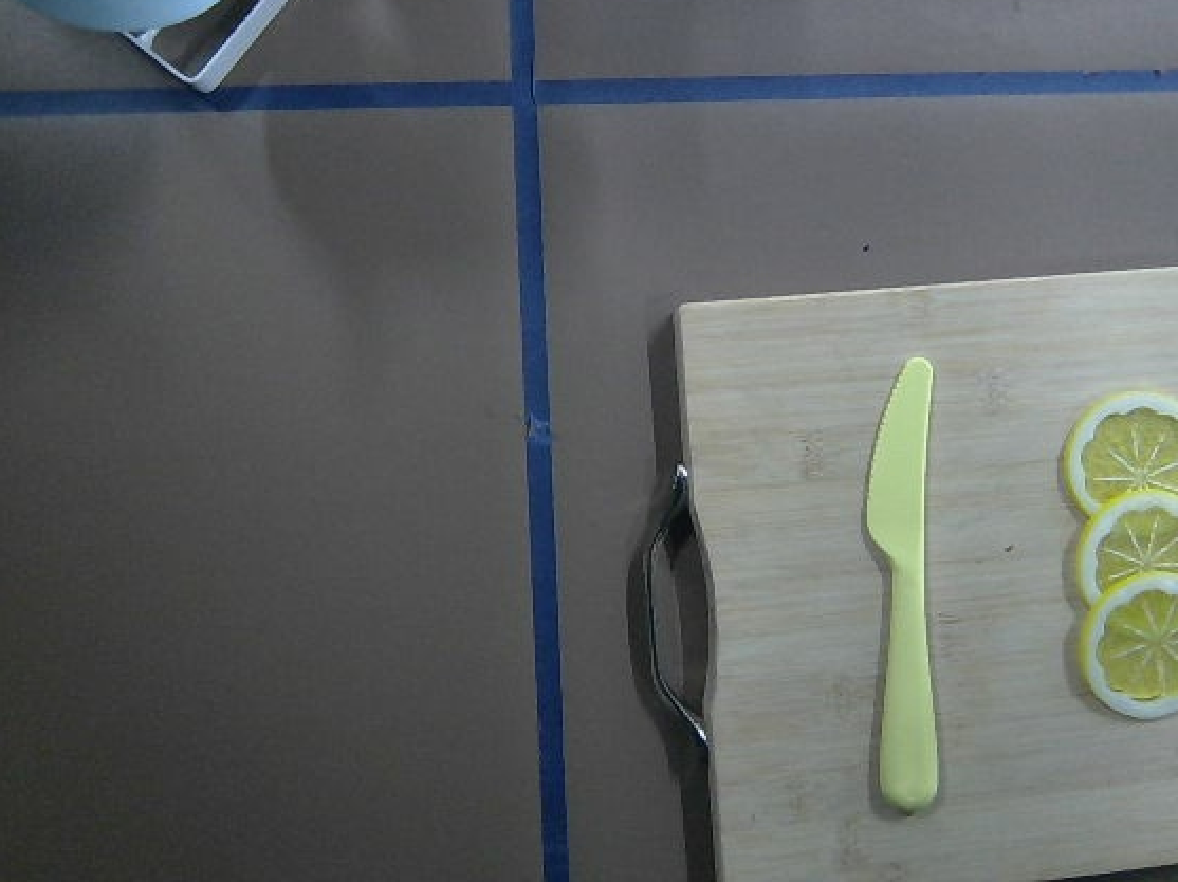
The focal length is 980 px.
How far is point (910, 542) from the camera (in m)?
0.384
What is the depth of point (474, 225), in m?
0.387
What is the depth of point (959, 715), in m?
0.384
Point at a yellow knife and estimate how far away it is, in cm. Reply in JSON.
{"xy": [908, 749], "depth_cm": 37.8}
